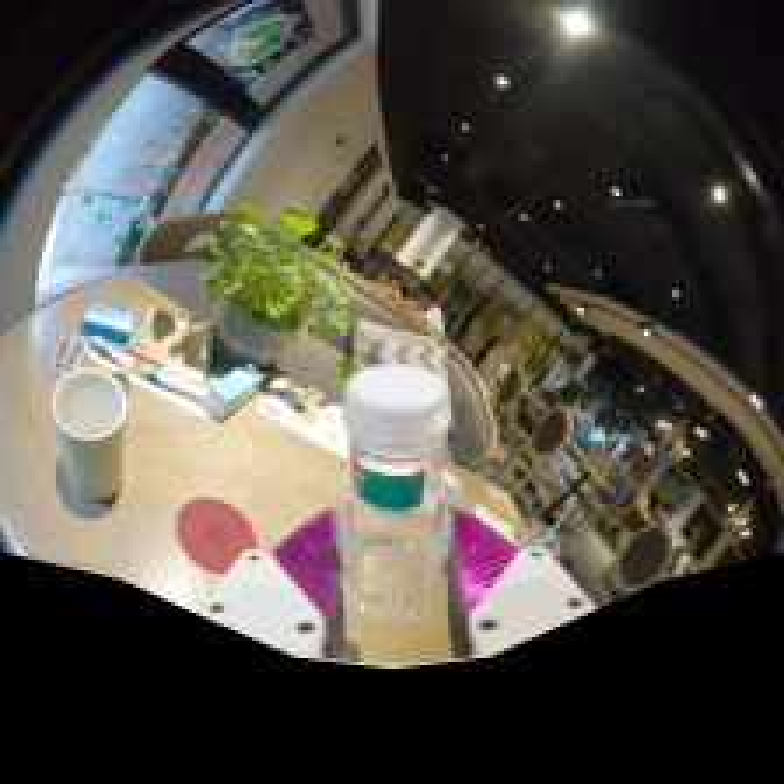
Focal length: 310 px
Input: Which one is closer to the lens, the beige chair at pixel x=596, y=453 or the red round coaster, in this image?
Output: red round coaster
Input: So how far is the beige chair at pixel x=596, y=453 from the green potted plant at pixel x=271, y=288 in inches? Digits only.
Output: 171
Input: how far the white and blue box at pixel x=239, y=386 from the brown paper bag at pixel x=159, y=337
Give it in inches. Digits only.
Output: 7
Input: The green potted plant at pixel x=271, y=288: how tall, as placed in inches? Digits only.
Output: 11
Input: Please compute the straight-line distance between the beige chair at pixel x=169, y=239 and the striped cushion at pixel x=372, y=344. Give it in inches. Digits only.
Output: 42
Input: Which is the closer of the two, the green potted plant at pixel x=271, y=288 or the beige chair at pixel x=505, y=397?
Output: green potted plant
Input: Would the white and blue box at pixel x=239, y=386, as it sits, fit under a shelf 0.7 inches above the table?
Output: No
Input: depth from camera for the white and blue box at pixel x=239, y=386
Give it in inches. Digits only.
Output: 16
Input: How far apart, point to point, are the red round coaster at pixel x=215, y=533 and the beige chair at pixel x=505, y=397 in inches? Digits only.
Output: 121
